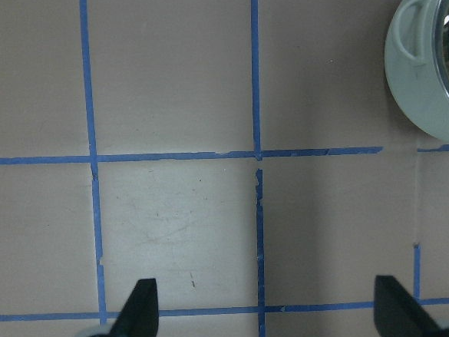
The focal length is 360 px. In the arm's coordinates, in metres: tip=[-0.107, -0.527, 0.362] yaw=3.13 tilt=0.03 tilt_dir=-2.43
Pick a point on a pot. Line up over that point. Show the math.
Pot: at (425, 87)
Where the gripper would land: (238, 176)
Gap right in the image: about 0.218 m
Gap up in the image: about 0.116 m
Image right, in the arm's axes = (cos(yaw), sin(yaw)) = (cos(3.13), sin(3.13)) = (-1.000, 0.012)
Image up, in the arm's axes = (-sin(yaw), cos(yaw)) = (-0.012, -1.000)
Move = gap right * image right + gap up * image up = 0.218 * (-1.000, 0.012) + 0.116 * (-0.012, -1.000) = (-0.219, -0.113) m
New position = tip + move = (-0.107, -0.527) + (-0.219, -0.113) = (-0.326, -0.640) m
Distance to move = sqrt((-0.219)^2 + (-0.113)^2) = 0.246 m
Lined up already (within 0.02 m)? 0.246 >= 0.02, so no
